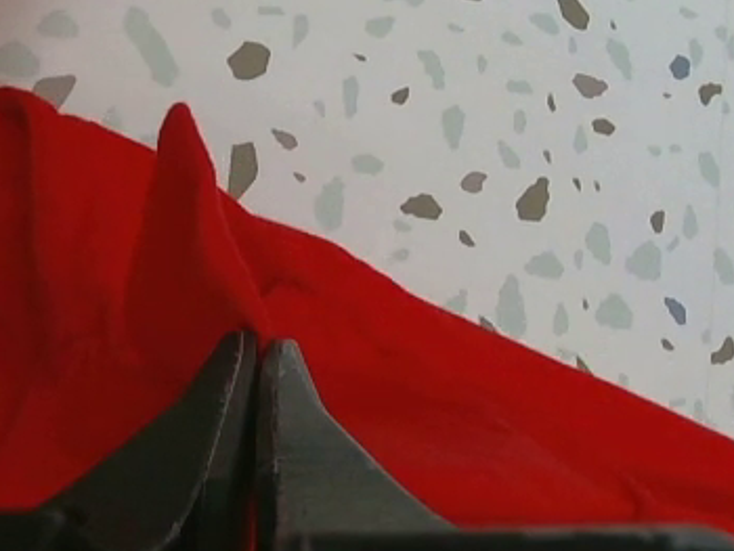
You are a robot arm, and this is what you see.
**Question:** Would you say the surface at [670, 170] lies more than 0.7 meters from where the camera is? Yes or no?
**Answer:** No

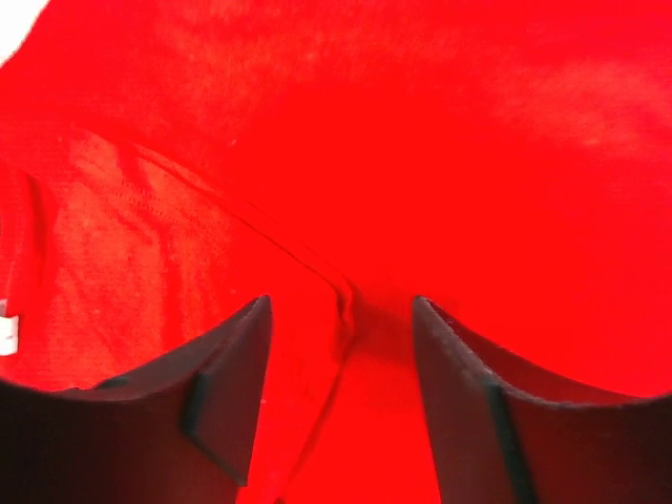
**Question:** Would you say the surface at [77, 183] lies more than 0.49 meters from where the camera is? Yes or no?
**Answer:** No

